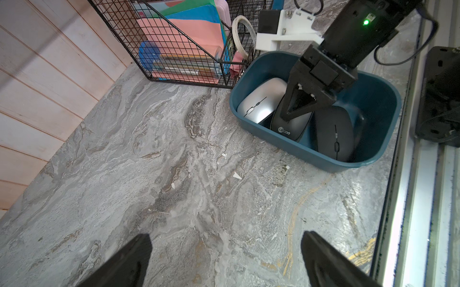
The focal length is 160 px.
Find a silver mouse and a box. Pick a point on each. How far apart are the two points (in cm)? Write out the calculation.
Silver mouse: at (261, 104), depth: about 30.0 cm
Box: at (311, 154), depth: about 23.6 cm
Difference across the image: about 10.3 cm
Depth difference = 30.0 - 23.6 = 6.4 cm
Total distance = sqrt(difference across the image^2 + depth difference^2) = sqrt(10.3^2 + 6.4^2) = 12.1 cm
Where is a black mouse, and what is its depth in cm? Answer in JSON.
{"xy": [335, 134], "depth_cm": 27.1}
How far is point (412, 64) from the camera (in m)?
0.321
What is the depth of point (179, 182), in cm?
32.3
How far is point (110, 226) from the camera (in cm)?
31.8
